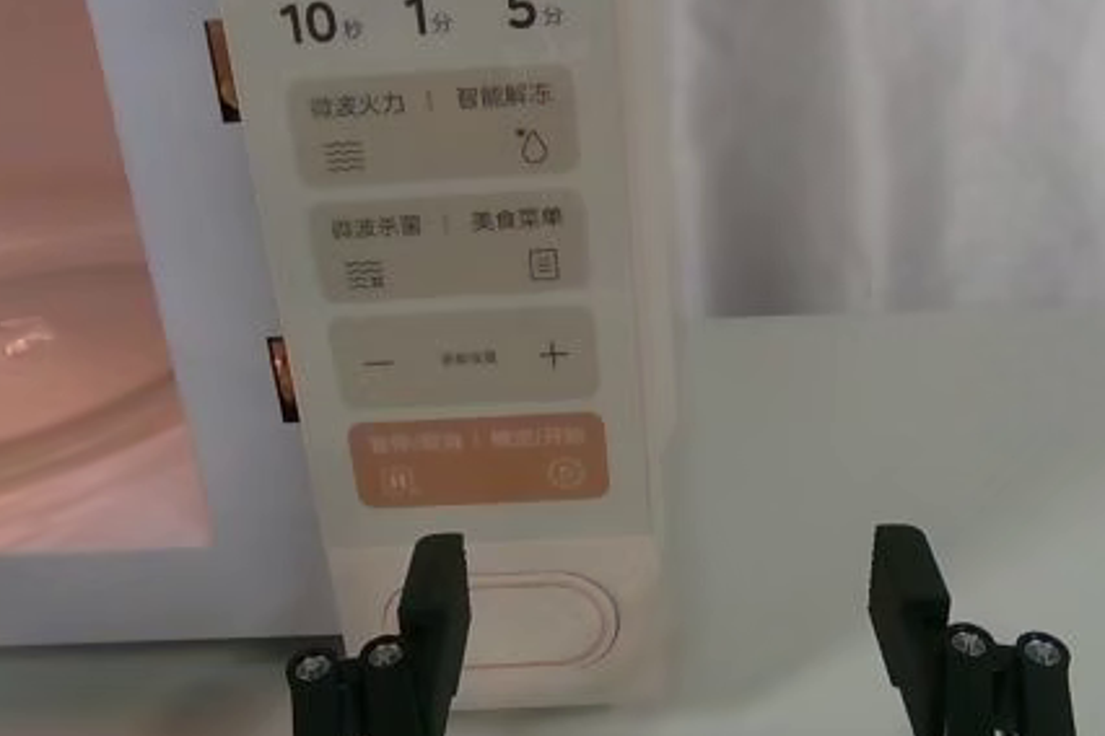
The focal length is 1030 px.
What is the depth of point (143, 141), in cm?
21.4
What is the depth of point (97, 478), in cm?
31.7
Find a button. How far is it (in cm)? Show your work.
Pixel: (457, 356)
Edge pixels: (337, 363), (596, 351)
Span in the image = √((596 − 337)² + (363 − 351)²) = 259 px
Real span ≈ 5.8 cm
Depth = focal length × real span / span in the image = 1030 × 5.8 / 259 = 23.1 cm
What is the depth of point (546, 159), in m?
0.21
